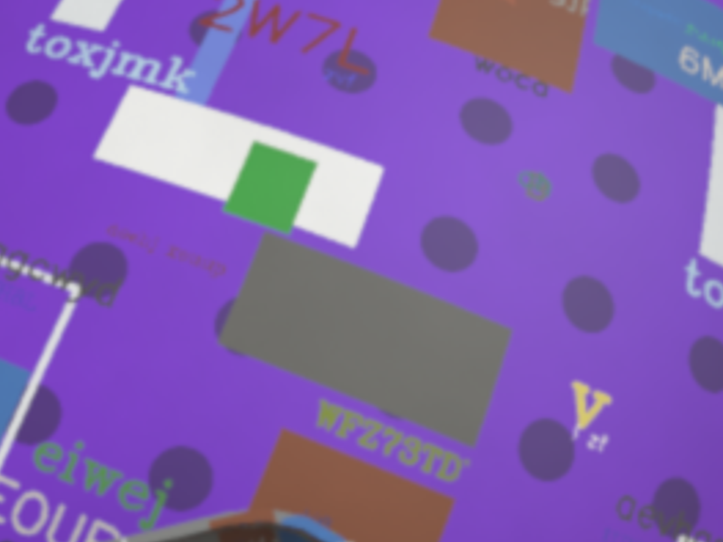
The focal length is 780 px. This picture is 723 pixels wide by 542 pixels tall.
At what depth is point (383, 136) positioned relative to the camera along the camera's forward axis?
0.193m

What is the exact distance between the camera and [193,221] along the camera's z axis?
178 mm

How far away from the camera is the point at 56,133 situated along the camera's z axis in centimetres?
18.3

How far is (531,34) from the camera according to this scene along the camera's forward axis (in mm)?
211
